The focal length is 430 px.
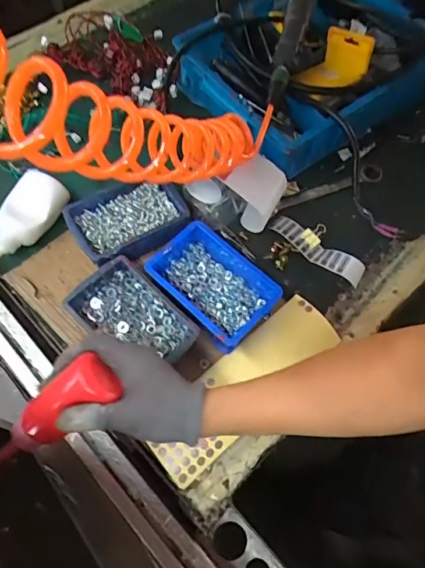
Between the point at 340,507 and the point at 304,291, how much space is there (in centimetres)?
61.1

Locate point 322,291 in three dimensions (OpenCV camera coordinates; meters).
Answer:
(0.148, 0.010, 0.580)

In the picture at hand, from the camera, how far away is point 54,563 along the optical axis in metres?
0.425

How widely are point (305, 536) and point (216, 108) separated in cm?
93.6

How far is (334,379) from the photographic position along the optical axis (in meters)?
0.348

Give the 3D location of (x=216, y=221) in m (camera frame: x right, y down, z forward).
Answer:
(0.005, -0.090, 0.619)

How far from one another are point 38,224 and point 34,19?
4.846 ft

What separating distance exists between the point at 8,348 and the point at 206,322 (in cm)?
26.1

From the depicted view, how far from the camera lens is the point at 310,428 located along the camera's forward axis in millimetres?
366

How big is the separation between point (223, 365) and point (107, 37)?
1.939 feet

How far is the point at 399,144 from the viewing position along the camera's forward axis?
0.680m

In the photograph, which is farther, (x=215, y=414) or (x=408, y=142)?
(x=408, y=142)

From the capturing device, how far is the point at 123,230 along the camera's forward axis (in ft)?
1.863

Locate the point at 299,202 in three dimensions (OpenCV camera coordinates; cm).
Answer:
(12.8, -12.1, 63.7)

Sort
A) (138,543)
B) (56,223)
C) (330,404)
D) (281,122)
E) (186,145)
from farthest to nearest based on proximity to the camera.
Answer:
(281,122) > (56,223) > (138,543) > (186,145) > (330,404)

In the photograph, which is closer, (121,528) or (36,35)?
(121,528)

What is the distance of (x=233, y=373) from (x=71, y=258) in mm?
264

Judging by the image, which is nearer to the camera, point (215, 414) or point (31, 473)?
point (215, 414)

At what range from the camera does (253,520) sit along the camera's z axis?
1026 mm

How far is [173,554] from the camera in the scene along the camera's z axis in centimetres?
46.3

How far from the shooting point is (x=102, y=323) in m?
0.512

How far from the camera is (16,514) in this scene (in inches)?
16.78

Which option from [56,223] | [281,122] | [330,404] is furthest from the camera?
[281,122]
